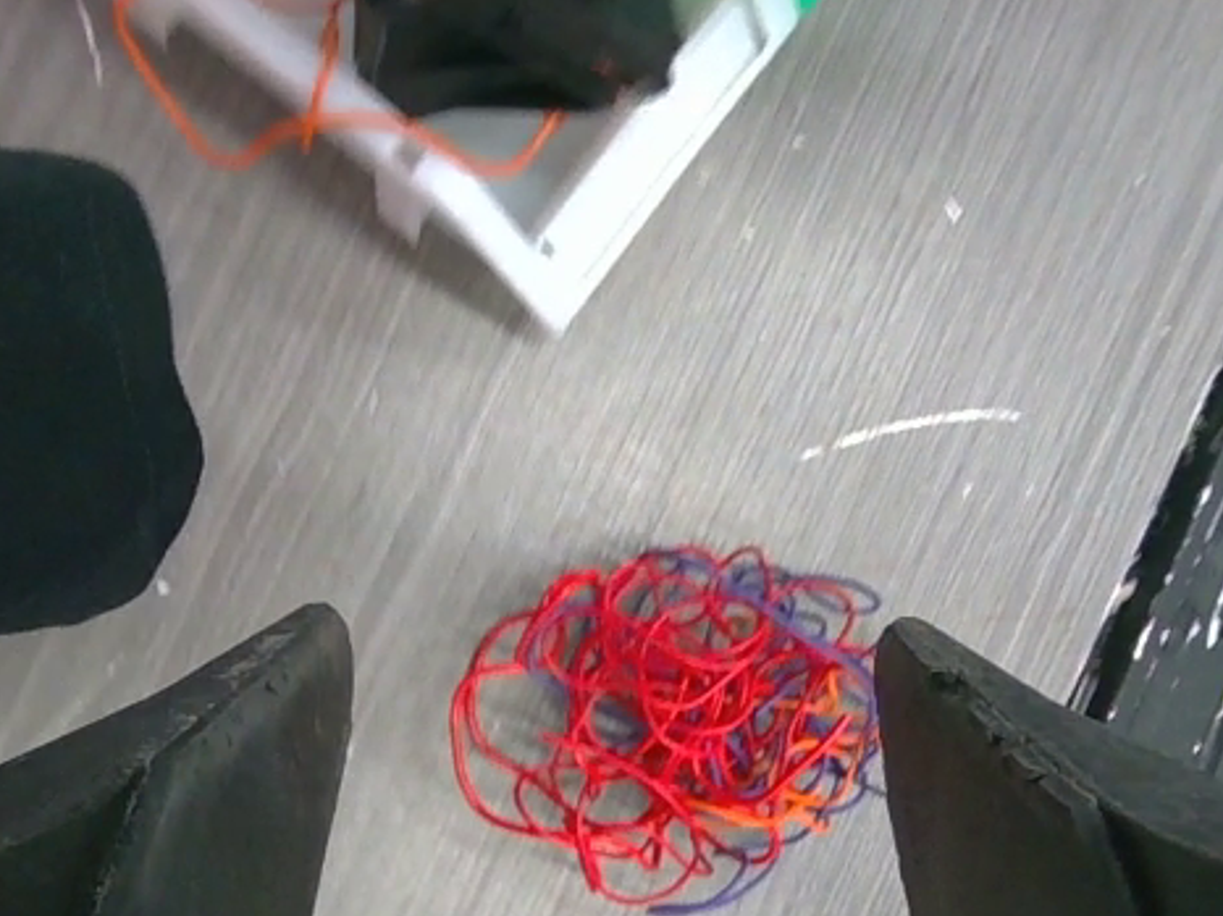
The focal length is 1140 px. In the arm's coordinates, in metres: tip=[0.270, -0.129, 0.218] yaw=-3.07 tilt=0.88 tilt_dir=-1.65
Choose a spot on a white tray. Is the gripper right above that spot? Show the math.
White tray: at (547, 221)
Where the gripper would land: (503, 550)
Error right in the picture ≈ 0.009 m
Error up in the picture ≈ 0.092 m
Picture right, in the arm's axes = (cos(yaw), sin(yaw)) = (cos(-3.07), sin(-3.07)) = (-0.997, -0.072)
Picture up, in the arm's axes = (-sin(yaw), cos(yaw)) = (0.072, -0.997)
Move = error right × picture right + error up × picture up = 0.009 × (-0.997, -0.072) + 0.092 × (0.072, -0.997) = (-0.002, -0.092) m
Target = tip + move = (0.270, -0.129) + (-0.002, -0.092) = (0.268, -0.221) m
Distance to move = √((-0.002)² + (-0.092)²) = 0.092 m
Lined up (within 0.02 m)? 0.092 ≥ 0.02, so no
